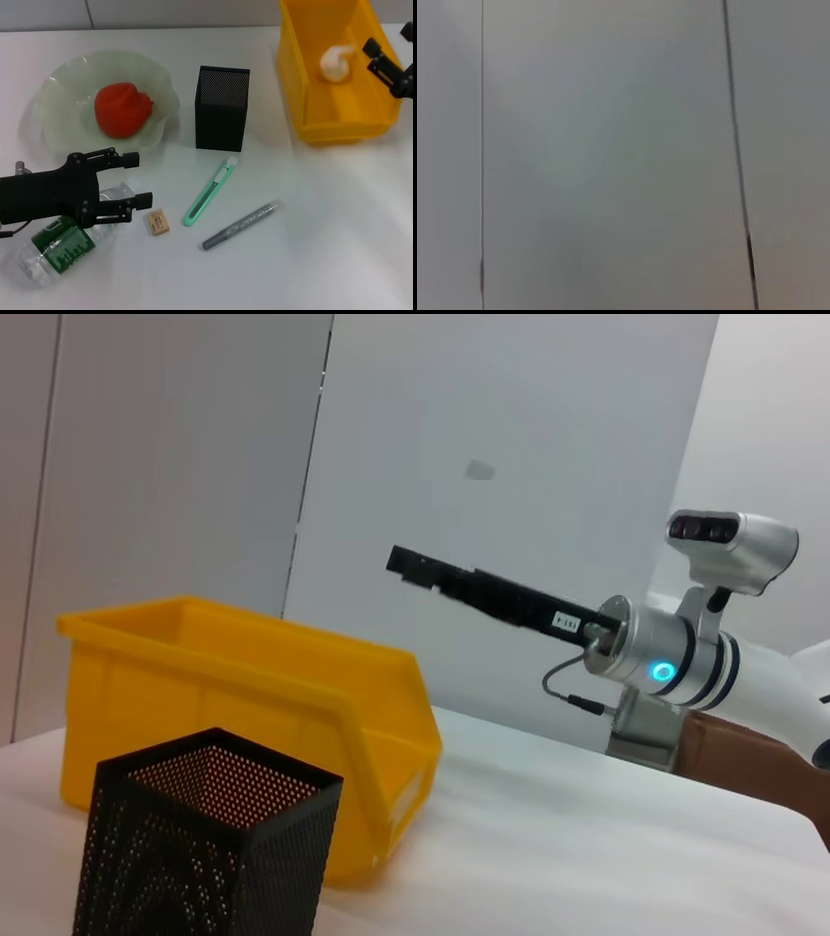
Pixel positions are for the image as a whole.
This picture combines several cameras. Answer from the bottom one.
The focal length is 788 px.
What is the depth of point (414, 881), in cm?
49.0
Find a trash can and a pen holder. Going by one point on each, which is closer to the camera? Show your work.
Trash can: pixel (261, 704), depth ≈ 43.8 cm
Pen holder: pixel (209, 846), depth ≈ 28.2 cm
Depths: 28.2 < 43.8
Closer to the camera: pen holder
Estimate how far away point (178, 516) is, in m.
0.687
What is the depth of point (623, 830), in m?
0.639
